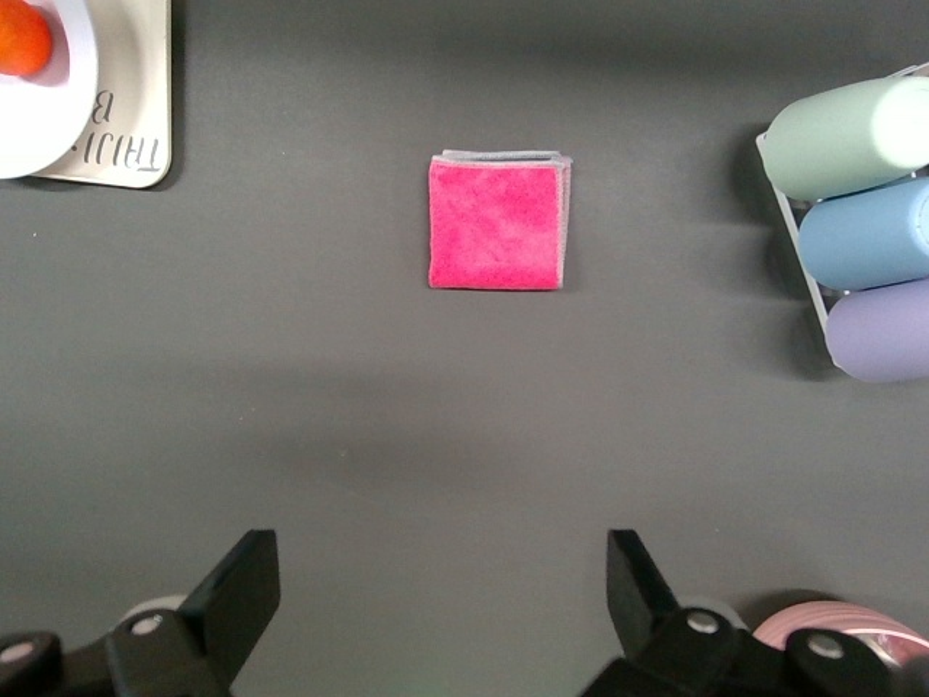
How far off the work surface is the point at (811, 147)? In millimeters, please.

85

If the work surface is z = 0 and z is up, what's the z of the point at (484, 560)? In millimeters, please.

0

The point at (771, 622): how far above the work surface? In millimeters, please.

16

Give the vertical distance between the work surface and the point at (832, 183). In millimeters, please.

84

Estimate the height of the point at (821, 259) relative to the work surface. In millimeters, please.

67

